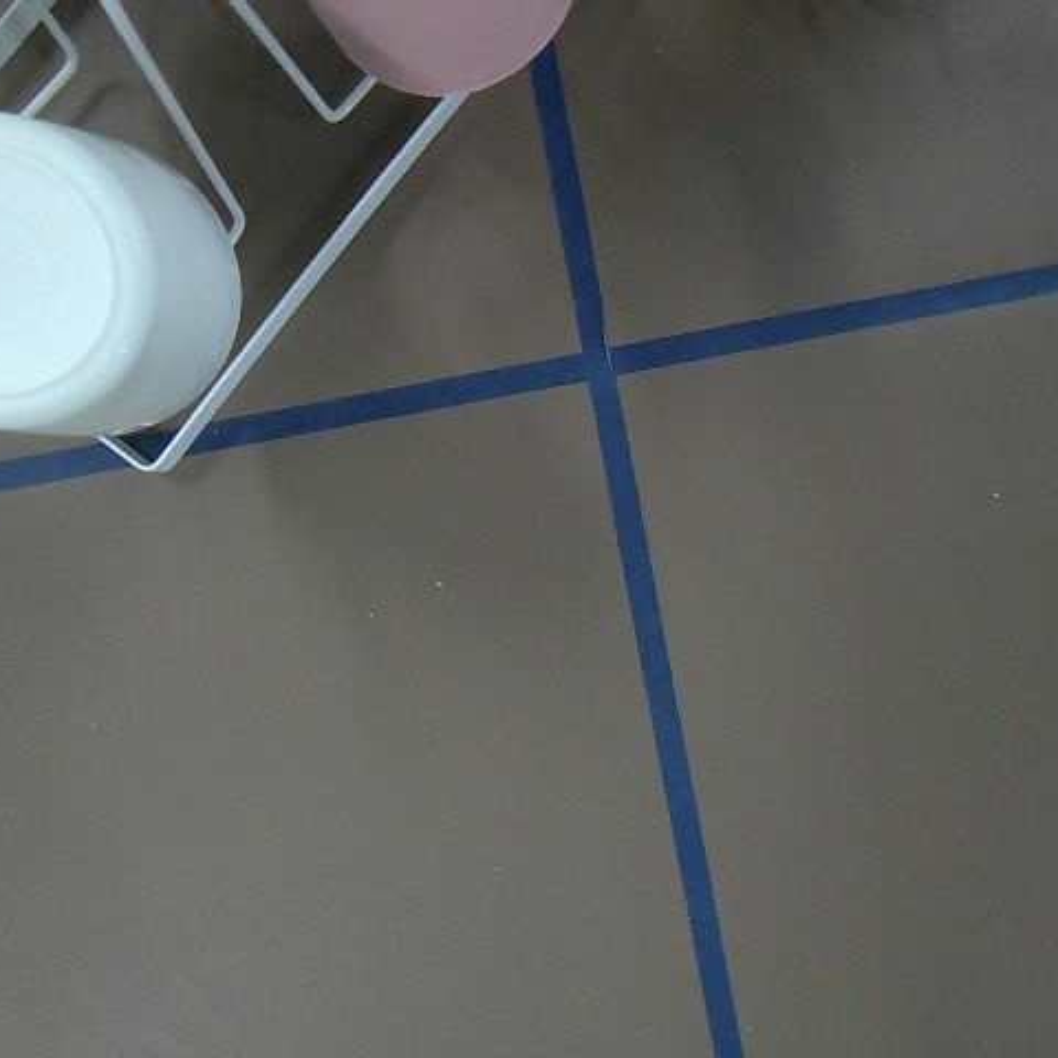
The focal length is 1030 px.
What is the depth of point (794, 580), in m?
0.350
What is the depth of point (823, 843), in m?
0.353
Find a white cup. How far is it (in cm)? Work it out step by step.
Pixel: (27, 272)
Endpoints: (14, 430), (48, 121)
Apparent span = sqrt((48 - 14)^2 + (430 - 121)^2) = 311 px
Actual span ≈ 5.7 cm
Depth = focal length * actual span / apparent span = 1030 * 5.7 / 311 = 18.9 cm
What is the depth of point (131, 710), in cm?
34.6
